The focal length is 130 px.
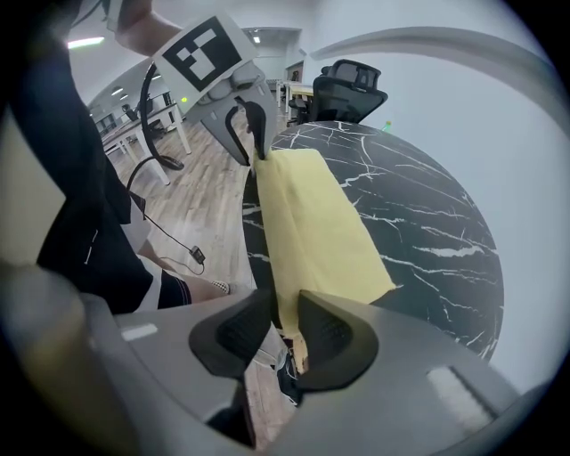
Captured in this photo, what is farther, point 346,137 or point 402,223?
point 346,137

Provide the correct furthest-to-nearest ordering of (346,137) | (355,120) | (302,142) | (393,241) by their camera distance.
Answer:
(355,120) > (346,137) > (302,142) > (393,241)

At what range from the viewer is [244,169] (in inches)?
54.08

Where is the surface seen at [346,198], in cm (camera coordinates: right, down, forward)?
(8.6, -3.9, 18.4)

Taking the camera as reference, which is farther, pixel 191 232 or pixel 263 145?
pixel 191 232

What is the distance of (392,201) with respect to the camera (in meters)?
0.188

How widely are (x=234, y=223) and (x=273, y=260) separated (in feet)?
3.094

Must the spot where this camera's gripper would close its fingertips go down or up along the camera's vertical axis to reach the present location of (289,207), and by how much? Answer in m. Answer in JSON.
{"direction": "up", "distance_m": 0.075}

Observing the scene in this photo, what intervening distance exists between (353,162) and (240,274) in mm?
823

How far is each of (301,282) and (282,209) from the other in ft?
0.277

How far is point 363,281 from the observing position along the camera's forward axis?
0.395 feet

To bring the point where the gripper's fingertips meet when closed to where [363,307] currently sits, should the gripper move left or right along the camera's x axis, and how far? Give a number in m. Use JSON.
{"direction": "right", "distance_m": 0.051}

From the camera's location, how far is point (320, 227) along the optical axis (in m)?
0.154

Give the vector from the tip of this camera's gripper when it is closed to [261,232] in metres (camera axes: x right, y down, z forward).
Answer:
(-0.023, -0.044, 0.043)

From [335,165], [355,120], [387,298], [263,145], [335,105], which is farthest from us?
[355,120]

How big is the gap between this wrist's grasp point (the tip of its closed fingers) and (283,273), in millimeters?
22

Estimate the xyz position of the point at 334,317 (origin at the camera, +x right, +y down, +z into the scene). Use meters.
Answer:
(0.026, 0.051, 0.063)

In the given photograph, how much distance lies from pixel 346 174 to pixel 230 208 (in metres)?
1.029

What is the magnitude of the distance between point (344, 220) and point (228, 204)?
3.632ft

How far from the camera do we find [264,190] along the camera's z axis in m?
0.176

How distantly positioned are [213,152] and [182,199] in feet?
2.957

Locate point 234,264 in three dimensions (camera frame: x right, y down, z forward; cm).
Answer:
(-34.4, 26.2, 82.0)

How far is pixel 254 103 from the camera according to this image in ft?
0.443

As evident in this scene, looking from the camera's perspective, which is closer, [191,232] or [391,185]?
[391,185]

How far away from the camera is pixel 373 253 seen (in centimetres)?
13.8

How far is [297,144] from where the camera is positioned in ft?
0.888

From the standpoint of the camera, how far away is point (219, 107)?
0.118 meters
